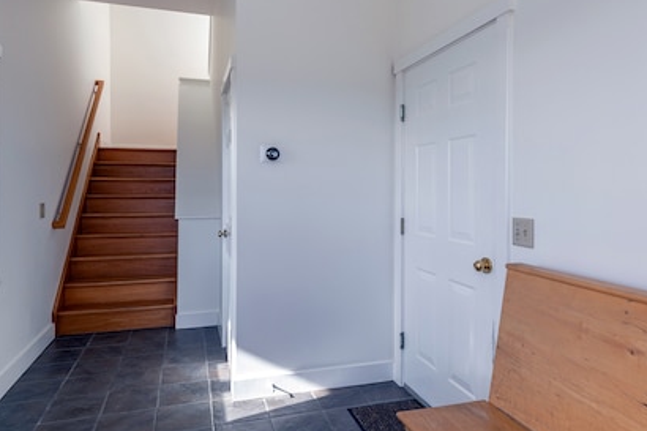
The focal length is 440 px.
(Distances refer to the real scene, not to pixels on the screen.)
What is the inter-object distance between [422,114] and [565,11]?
3.30 feet

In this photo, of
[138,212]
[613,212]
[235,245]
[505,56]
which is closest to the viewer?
[613,212]

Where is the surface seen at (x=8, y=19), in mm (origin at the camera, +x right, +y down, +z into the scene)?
(-1956, -1220, 2649)

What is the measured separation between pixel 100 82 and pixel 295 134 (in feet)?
13.2

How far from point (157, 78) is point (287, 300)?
5506 millimetres

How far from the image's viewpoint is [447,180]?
2267mm

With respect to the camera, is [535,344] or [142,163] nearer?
[535,344]

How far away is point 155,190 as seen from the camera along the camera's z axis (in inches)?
208

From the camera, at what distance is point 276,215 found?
2.60m

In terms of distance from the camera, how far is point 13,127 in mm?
2769

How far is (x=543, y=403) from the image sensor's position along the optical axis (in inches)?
56.5

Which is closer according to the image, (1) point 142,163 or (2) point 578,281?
(2) point 578,281

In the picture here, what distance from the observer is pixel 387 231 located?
281 centimetres

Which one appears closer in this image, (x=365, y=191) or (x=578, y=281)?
(x=578, y=281)

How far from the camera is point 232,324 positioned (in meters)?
2.64

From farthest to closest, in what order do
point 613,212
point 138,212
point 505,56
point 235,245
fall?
point 138,212
point 235,245
point 505,56
point 613,212

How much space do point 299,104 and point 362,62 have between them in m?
0.49

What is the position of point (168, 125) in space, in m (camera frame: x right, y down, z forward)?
(-2.50, -1.46, 6.97)

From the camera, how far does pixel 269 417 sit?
2.45 metres

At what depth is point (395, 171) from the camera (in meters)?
2.74

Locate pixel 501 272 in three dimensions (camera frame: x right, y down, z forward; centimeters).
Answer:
(76, 24, 189)

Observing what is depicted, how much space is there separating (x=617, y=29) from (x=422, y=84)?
1184 mm

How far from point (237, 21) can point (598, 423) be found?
2435 millimetres
